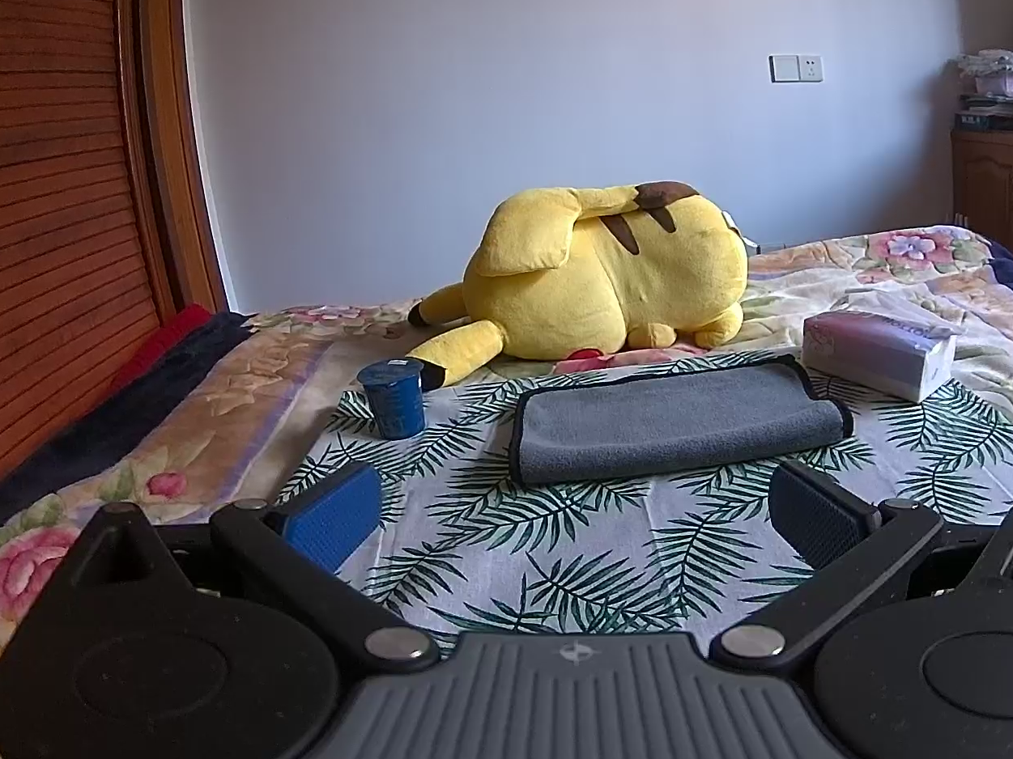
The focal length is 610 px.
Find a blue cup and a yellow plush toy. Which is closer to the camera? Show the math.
Blue cup: pixel (392, 399), depth ≈ 58.0 cm
Yellow plush toy: pixel (597, 283), depth ≈ 79.4 cm
Comparison: 58.0 < 79.4
Closer to the camera: blue cup
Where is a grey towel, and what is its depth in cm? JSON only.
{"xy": [675, 417], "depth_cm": 56.4}
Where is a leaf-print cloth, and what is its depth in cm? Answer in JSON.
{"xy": [574, 543], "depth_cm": 42.1}
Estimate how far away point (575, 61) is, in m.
1.686
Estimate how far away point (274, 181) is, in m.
1.765
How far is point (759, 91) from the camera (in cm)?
171.9
